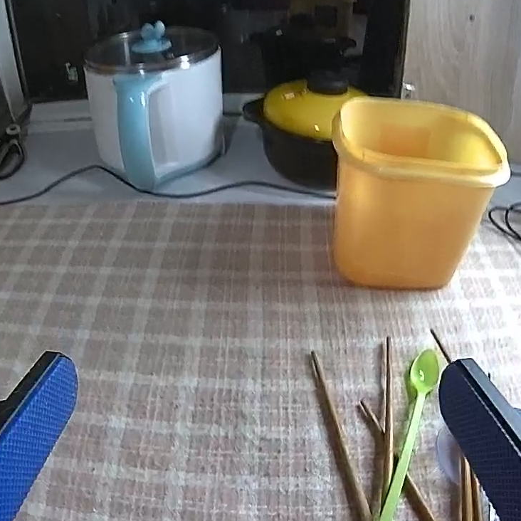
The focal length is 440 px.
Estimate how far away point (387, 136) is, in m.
0.39
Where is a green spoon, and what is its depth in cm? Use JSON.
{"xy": [402, 462], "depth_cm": 25.3}
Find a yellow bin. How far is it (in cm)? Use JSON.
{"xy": [413, 195], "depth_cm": 31.2}
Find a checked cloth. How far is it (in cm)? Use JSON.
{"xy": [146, 355], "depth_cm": 33.5}
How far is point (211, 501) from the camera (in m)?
0.25
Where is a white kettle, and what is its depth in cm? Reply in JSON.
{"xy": [156, 109], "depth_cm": 45.4}
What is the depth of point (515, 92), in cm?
52.2
